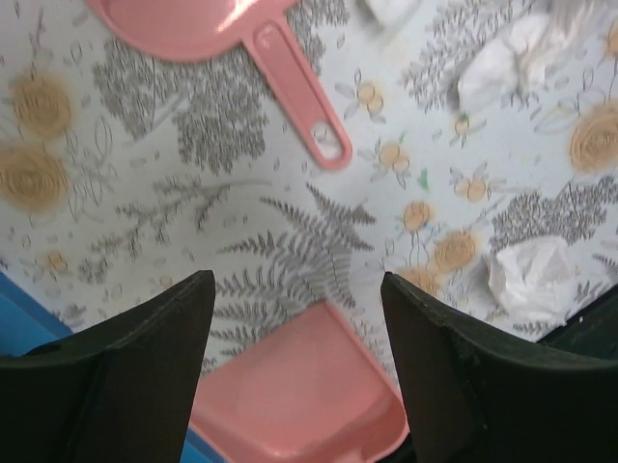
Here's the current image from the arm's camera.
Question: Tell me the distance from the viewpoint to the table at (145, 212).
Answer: 0.217 metres

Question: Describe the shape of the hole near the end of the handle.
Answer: The hole is a rounded oval.

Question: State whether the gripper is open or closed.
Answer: It is open.

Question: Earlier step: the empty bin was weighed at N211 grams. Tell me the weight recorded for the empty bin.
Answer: The empty bin was weighed at N211 grams.

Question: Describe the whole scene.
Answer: Two dark gripper fingers reach over a pale surface patterned with flowers and leaves. A pink item with a handle is at the top, another pink item is at the bottom, and part of something blue shows at the left. Several crumpled white pieces that look like tissue lie towards the right.

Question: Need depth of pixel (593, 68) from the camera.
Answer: 0.202 metres

